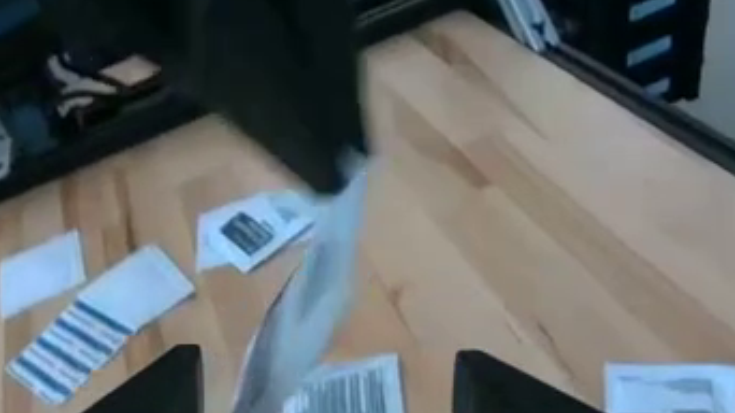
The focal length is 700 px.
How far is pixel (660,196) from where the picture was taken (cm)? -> 38.2 cm
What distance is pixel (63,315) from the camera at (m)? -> 0.406 m
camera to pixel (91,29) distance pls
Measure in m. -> 0.145 m
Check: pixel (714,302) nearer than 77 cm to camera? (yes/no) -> yes
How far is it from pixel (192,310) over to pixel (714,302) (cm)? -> 25.8 cm
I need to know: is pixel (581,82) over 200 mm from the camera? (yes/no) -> yes
